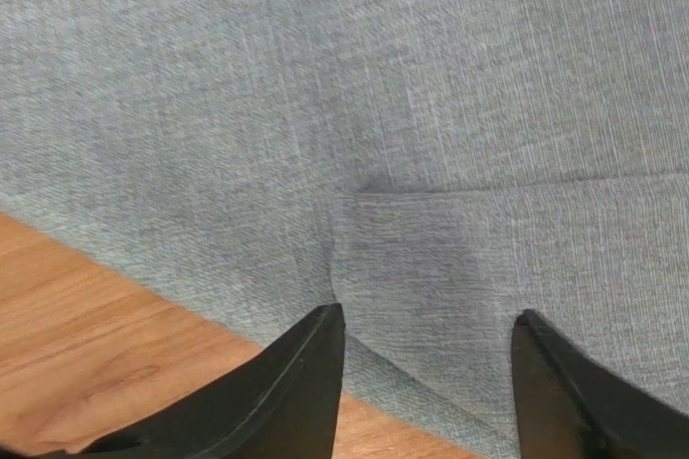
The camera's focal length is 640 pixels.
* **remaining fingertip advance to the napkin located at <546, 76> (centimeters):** 8.1
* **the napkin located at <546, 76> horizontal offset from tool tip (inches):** right 1.4
